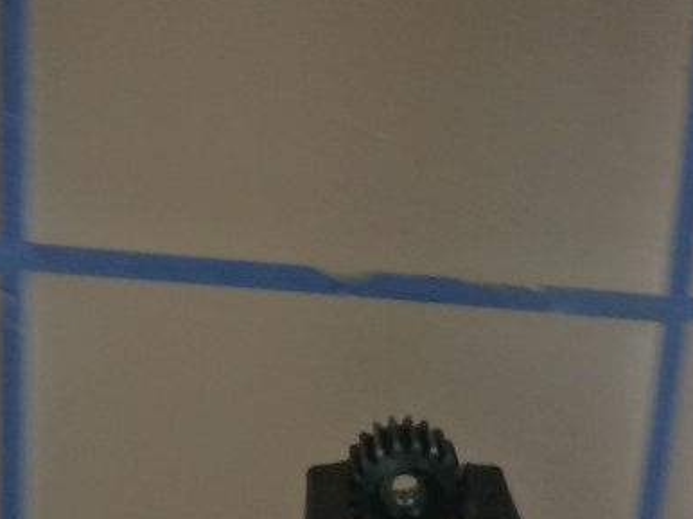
[request] does the small black toothed bearing gear seen at (404, 471) exceed 30 cm in distance from the camera
[reply] no
[request] Q: distance between the surface at (108, 311) and the small black toothed bearing gear seen at (404, 471) in centimetres? Roughly is fine. Number only.
[reply] 18
[request] Any idea how far the surface at (257, 74) is from the surface at (318, 433) in centimetres? Roughly is fine. Number only.
[reply] 13
[request] i need the depth for the surface at (469, 307)
[centimetres] Roughly is fine. Number only.
[reply] 31
[request] depth of the surface at (607, 203)
[centimetres] Roughly is fine. Number only.
[reply] 31
[request] Quick one: depth of the surface at (311, 264) in centimetres? Roughly is fine. Number only.
[reply] 30
[request] need distance the surface at (521, 139) to the surface at (469, 307)
[centimetres] Roughly is fine. Number only.
[reply] 6
[request] Give the 3D distance separating the surface at (607, 203) and the surface at (311, 264). [centimetres] Roughly is fine. Number only.
[reply] 11
